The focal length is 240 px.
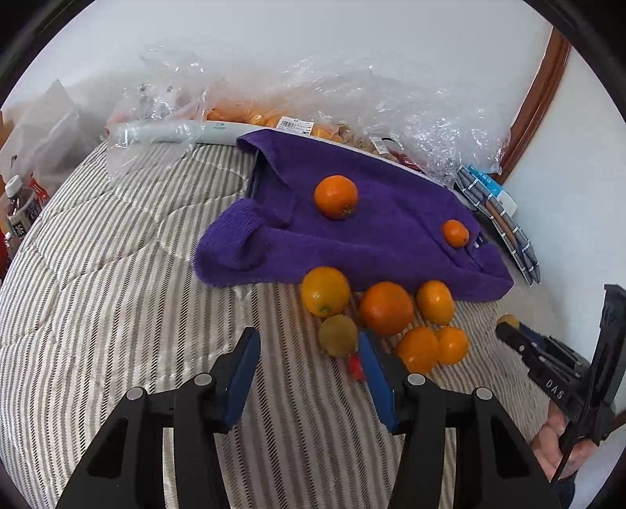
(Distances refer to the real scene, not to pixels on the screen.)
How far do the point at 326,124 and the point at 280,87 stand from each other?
11.3 cm

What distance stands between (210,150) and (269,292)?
0.756ft

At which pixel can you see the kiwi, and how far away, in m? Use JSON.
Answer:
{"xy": [337, 335], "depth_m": 0.142}

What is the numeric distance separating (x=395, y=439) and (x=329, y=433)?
46 millimetres

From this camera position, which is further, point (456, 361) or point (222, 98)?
point (222, 98)

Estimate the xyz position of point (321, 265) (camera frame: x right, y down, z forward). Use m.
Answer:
(0.008, -0.004, 0.167)

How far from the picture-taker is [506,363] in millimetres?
189

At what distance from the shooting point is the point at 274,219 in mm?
192

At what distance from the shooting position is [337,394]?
133mm

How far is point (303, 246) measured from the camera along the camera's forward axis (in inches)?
6.21

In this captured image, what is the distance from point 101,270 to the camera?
131mm

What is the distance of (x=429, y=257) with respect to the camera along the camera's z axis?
0.826ft

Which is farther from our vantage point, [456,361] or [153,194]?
[153,194]

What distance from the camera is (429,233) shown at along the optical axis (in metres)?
0.283

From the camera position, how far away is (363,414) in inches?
5.01

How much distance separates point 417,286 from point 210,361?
0.170 meters

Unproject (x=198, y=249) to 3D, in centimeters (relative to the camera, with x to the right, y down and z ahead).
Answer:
(-7.1, -1.4, 14.3)
